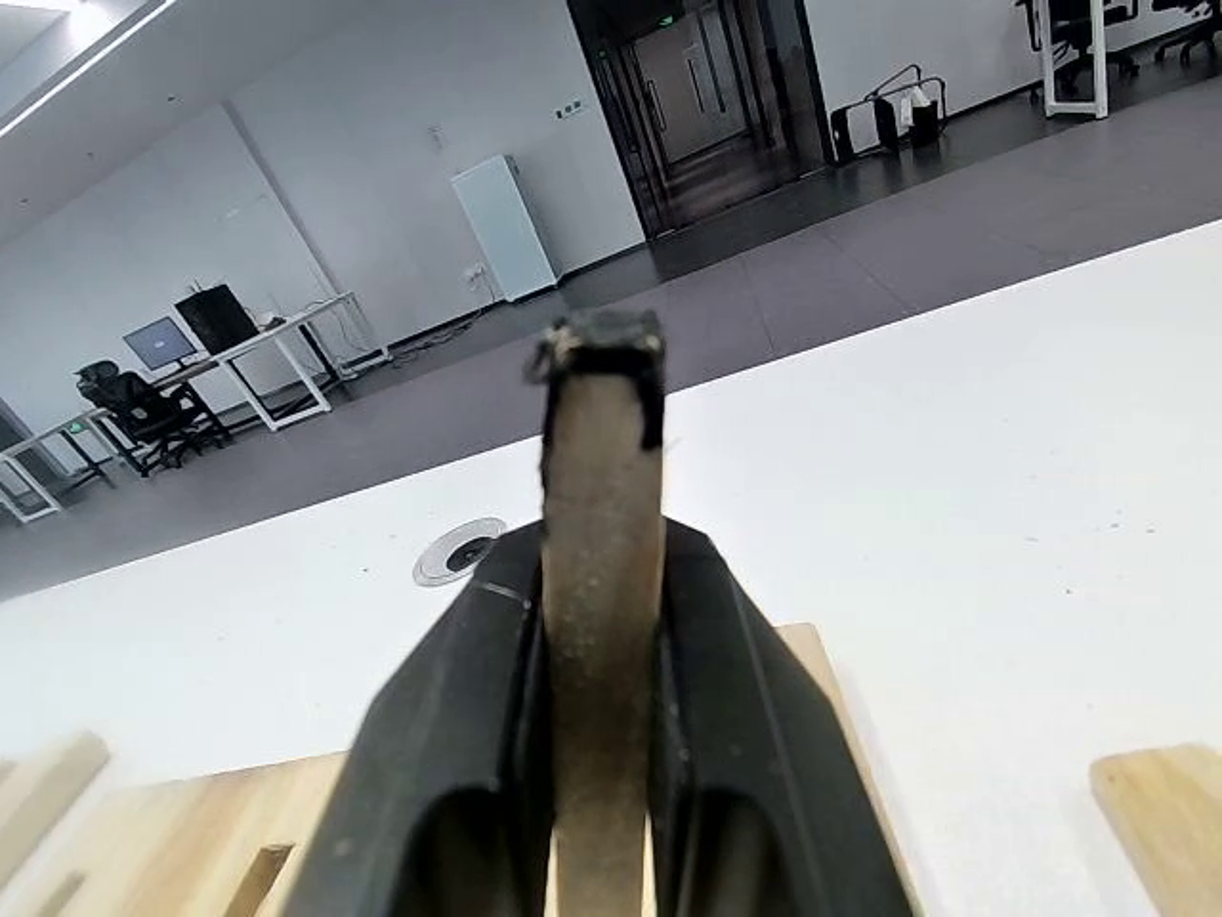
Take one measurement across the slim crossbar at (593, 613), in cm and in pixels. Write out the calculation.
Real size: about 1.3 cm
Edge pixels: (543, 614), (660, 612)
Size in the image = sqrt((660 - 543)^2 + (614 - 612)^2) = 117 px
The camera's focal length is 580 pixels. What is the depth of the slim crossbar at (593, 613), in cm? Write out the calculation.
Depth = focal length * real size / size in the image = 580 * 1.3 / 117 = 6.4 cm
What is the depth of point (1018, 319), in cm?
30.8
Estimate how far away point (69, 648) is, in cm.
42.2
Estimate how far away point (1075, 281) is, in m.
0.317
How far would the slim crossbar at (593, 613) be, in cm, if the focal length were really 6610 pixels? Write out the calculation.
Depth = focal length * real size / size in the image = 6610 * 1.3 / 117 = 73.4 cm
